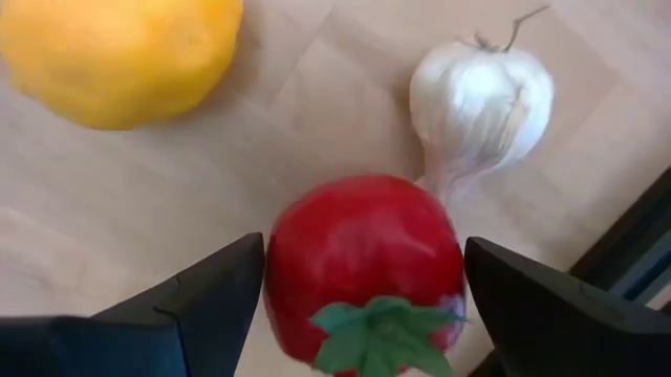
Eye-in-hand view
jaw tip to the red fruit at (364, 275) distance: 0.025 m
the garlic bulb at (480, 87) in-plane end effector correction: 0.030 m right / 0.049 m up
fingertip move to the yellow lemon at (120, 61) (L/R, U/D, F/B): 0.065 m left / 0.056 m up / 0.006 m back
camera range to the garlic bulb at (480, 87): 0.095 m
